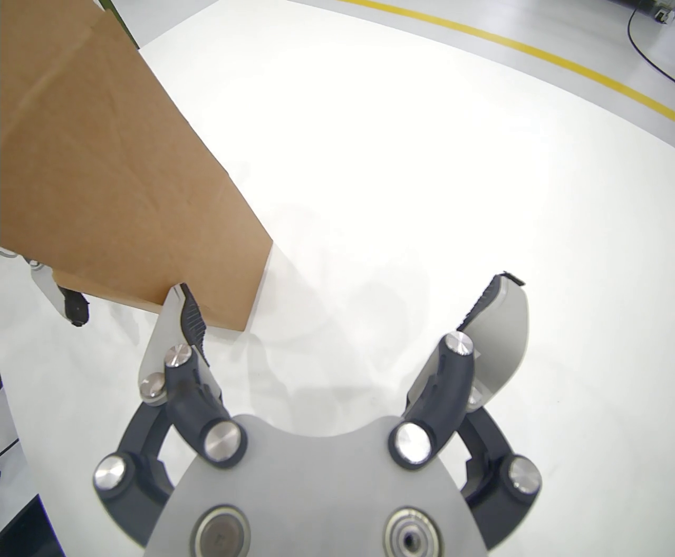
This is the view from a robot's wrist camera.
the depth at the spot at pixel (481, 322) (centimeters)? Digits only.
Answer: 7.7
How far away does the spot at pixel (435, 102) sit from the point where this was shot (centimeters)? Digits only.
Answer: 25.6
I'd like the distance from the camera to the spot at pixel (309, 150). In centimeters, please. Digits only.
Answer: 25.9
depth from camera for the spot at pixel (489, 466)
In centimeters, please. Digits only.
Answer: 6.9
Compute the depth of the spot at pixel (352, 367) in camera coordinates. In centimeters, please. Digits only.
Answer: 17.7
